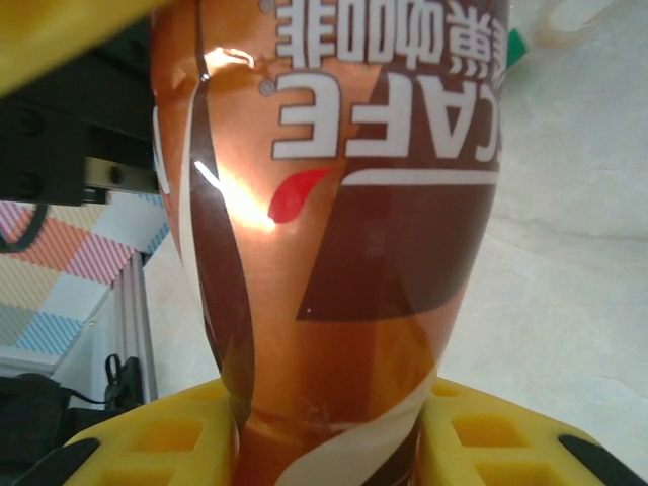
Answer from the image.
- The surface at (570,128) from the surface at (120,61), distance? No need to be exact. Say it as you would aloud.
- Twenty-three centimetres.
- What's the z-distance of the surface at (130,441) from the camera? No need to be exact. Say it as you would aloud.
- Six centimetres.
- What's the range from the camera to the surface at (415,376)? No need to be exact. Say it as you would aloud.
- Six centimetres.
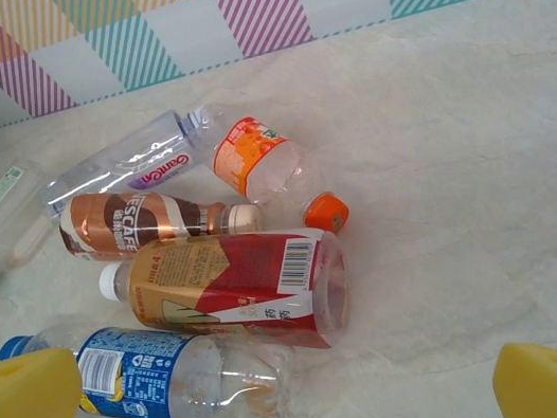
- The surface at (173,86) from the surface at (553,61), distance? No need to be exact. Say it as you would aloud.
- Thirty-nine centimetres.
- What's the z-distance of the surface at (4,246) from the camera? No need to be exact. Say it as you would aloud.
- Forty-one centimetres.
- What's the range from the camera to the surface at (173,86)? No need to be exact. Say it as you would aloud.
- Fifty centimetres.
